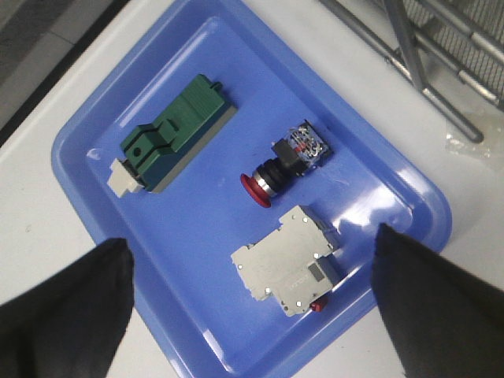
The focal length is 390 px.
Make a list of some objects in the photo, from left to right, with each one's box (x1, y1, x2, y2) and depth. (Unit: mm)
- blue plastic tray: [53, 0, 451, 378], 374 mm
- gray circuit breaker: [232, 206, 339, 317], 302 mm
- clear plastic bag: [446, 113, 504, 166], 297 mm

